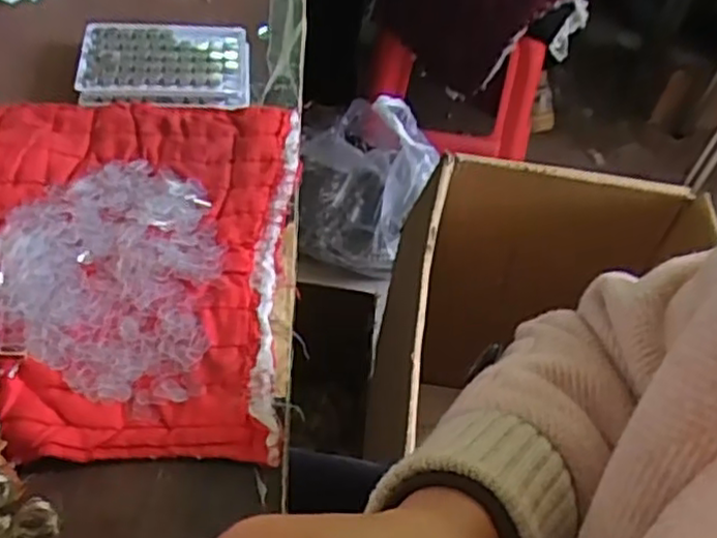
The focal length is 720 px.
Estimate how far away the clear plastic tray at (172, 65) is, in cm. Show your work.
Opposite edges: (77, 63), (249, 67)
Actual size ≈ 13.7 cm
Size in the image = √((249 - 77)² + (67 - 63)²) = 172 px
Depth = focal length · actual size / size in the image = 720 · 13.7 / 172 = 57.3 cm
